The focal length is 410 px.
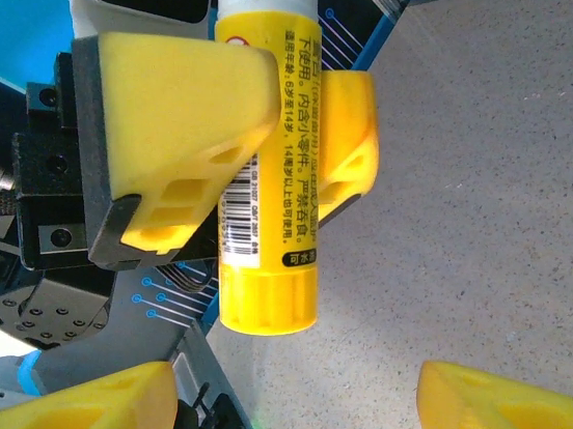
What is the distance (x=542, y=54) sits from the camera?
46.5cm

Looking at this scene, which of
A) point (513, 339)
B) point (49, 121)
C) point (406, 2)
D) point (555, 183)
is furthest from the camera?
point (406, 2)

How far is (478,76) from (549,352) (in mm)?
357

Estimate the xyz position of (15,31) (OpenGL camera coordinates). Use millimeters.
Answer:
(-368, 248, -560)

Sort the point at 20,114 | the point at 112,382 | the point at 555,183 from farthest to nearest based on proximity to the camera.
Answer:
the point at 555,183 → the point at 20,114 → the point at 112,382

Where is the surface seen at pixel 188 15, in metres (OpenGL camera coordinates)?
(-0.035, 0.072, -0.149)

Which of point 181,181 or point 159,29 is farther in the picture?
point 159,29

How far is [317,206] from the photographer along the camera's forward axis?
9.9 cm

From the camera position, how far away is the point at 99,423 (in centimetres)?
6.4

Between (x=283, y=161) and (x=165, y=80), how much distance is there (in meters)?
0.03

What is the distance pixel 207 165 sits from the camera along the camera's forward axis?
8.2cm

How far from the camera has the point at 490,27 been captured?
21.64 inches

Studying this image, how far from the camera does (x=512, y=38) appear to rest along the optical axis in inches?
20.10

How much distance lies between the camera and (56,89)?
13.0 cm

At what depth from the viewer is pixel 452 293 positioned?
412 mm

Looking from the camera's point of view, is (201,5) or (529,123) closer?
(201,5)

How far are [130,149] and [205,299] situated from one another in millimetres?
756

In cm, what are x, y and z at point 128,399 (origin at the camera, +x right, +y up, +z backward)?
(-2.8, -3.3, -7.1)

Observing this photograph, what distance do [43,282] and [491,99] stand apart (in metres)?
0.50

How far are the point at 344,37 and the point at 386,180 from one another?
0.36 meters

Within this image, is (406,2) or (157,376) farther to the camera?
(406,2)

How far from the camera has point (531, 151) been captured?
16.44 inches

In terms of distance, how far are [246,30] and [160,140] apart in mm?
32
